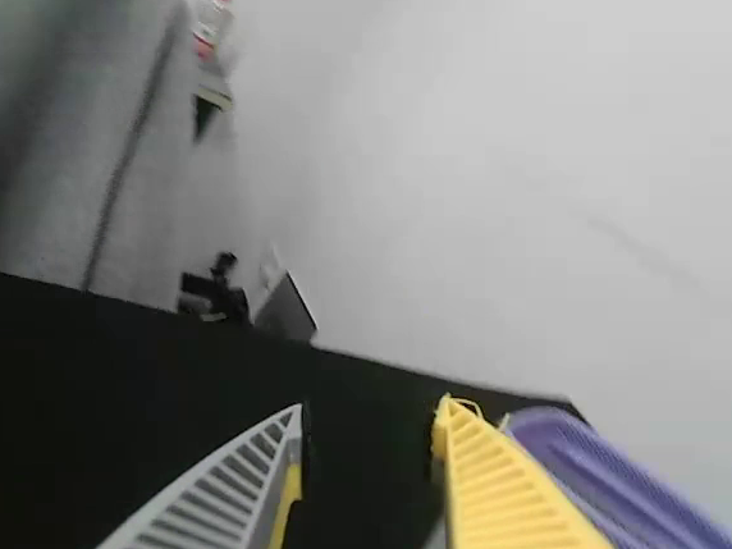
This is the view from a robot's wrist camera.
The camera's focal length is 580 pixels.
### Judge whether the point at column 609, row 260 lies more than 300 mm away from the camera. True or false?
True.

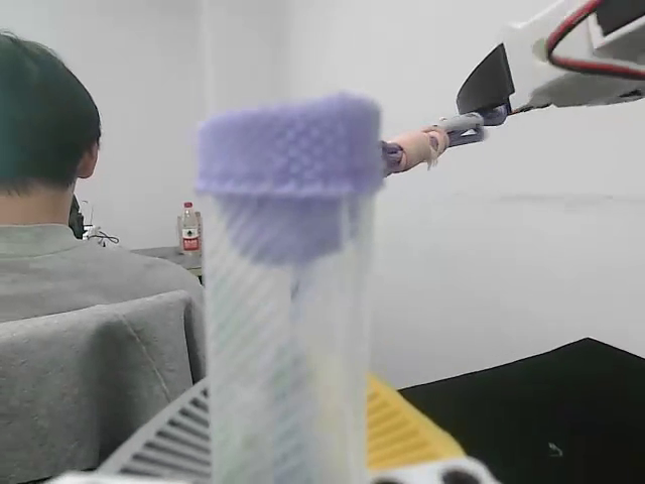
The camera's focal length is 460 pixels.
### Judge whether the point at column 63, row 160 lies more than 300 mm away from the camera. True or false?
True.

